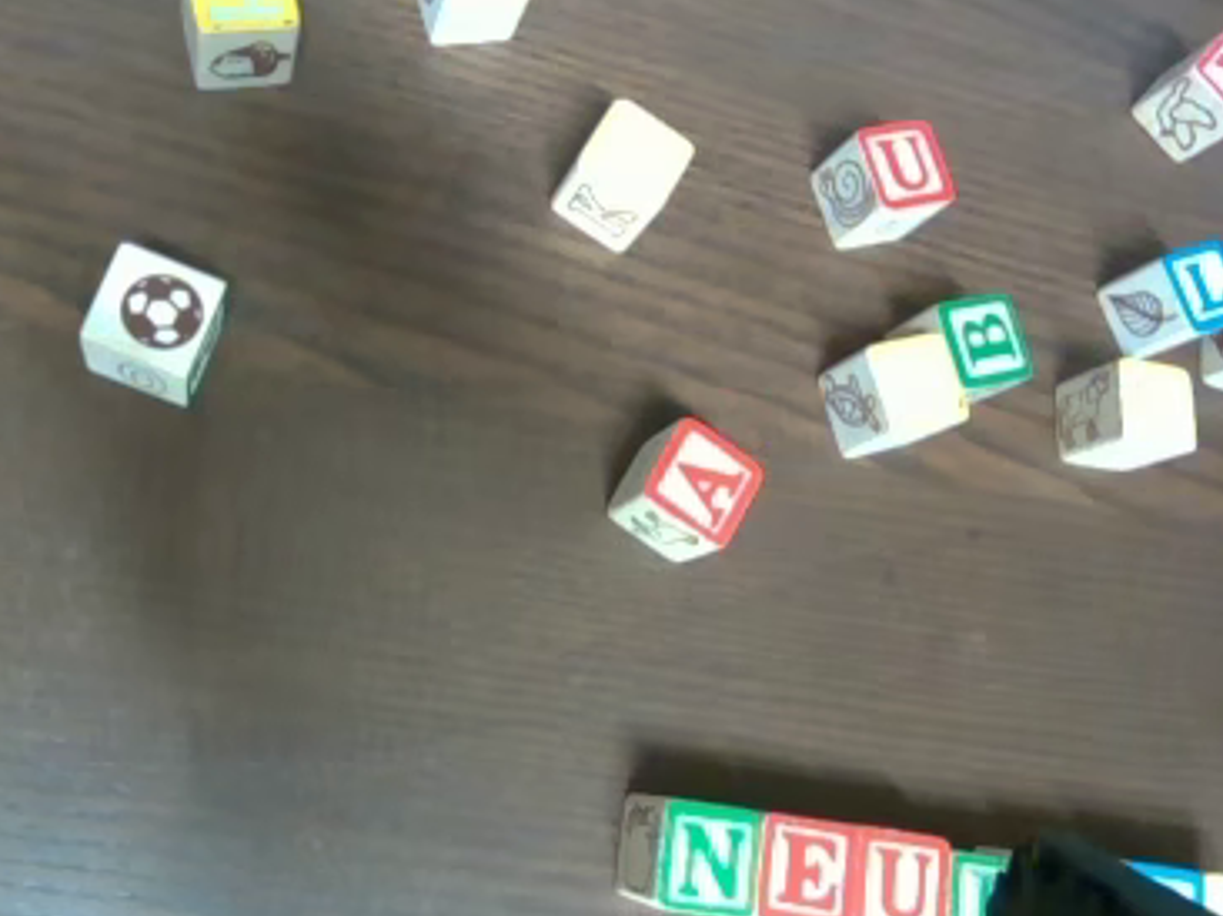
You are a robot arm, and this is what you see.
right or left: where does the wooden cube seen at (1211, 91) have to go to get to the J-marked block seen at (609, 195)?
left
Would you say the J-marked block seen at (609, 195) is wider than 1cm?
yes
